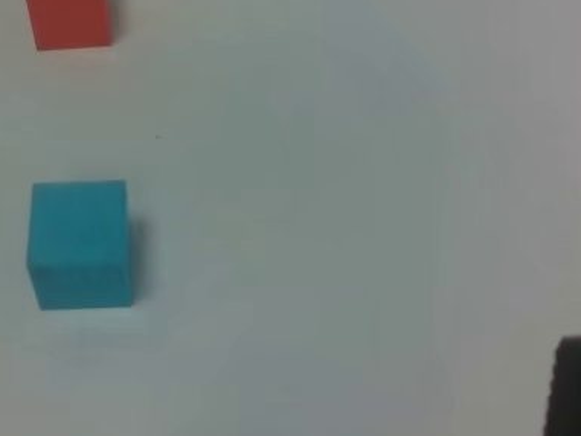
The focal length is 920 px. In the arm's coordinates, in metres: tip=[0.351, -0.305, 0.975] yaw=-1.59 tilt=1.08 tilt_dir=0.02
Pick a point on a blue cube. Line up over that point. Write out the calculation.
Blue cube: pixel (80, 241)
Where the gripper would land: below the picture
Gap right in the picture ≈ -0.052 m
Gap up in the picture ≈ 0.157 m
Picture right, in the arm's axes = (cos(yaw), sin(yaw)) = (cos(-1.59), sin(-1.59)) = (-0.019, -1.000)
Picture up, in the arm's axes = (-sin(yaw), cos(yaw)) = (1.000, -0.019)
Move = gap right · picture right + gap up · picture up = -0.052 · (-0.019, -1.000) + 0.157 · (1.000, -0.019) = (0.158, 0.049) m
New position = tip + move = (0.351, -0.305) + (0.158, 0.049) = (0.509, -0.256) m
Distance to move = √(0.158² + 0.049²) = 0.165 m
Already lined up (within 0.02 m)? 0.165 ≥ 0.02, so no
